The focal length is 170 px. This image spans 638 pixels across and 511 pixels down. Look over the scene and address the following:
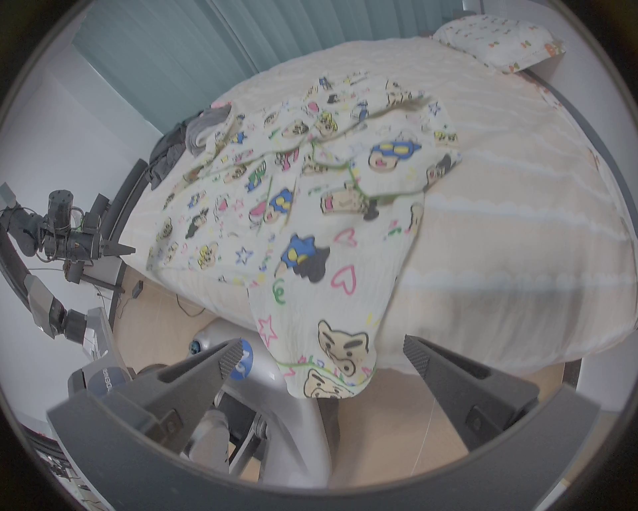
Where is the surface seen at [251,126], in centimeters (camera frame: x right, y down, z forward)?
(-15.8, -30.5, 33.3)

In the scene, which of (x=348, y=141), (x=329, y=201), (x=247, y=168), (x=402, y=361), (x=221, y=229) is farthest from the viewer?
(x=247, y=168)

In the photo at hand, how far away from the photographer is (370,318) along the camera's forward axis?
0.127 m

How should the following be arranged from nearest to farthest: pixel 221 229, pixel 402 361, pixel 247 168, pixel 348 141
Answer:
1. pixel 402 361
2. pixel 348 141
3. pixel 221 229
4. pixel 247 168

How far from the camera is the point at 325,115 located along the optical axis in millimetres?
235

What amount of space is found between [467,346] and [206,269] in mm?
316

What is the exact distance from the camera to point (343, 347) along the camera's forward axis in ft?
0.417

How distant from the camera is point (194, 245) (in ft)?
0.827

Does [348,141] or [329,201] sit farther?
[348,141]

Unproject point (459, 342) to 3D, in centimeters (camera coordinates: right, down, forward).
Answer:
(11.4, 6.9, 10.5)

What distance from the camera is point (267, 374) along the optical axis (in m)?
0.314

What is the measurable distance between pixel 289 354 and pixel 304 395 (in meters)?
0.045

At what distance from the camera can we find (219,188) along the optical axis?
0.279 meters

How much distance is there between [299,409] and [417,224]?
16.28 inches

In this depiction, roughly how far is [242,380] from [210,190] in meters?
0.412

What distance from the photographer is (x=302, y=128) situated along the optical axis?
249 millimetres

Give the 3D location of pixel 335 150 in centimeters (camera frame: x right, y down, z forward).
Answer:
(2.3, -14.0, 20.6)

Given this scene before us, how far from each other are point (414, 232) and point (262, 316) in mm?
159

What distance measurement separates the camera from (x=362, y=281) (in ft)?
0.443

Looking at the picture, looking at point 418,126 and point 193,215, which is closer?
point 418,126

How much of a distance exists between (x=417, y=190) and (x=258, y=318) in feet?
0.654

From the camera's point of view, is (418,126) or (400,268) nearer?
(400,268)

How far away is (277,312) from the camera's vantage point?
146 millimetres
